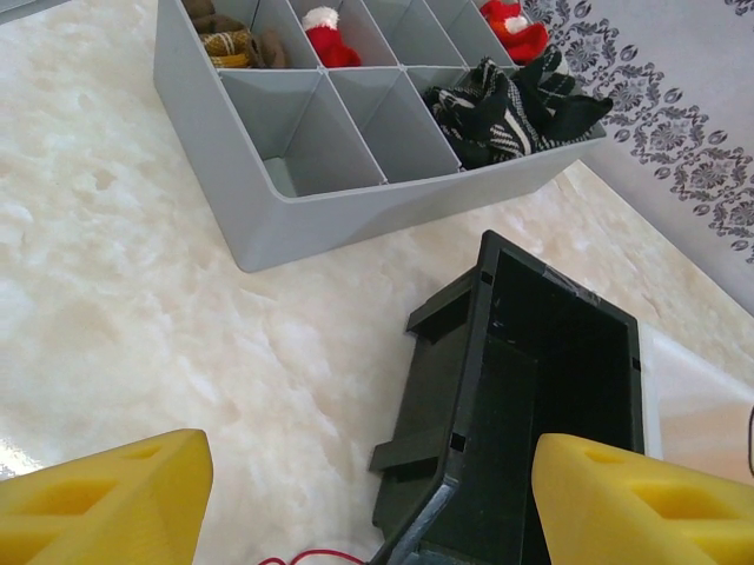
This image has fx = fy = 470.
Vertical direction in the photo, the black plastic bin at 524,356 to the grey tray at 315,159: up.
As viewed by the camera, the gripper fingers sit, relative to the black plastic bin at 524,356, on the left.
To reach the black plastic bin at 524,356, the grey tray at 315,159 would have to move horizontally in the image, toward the right.
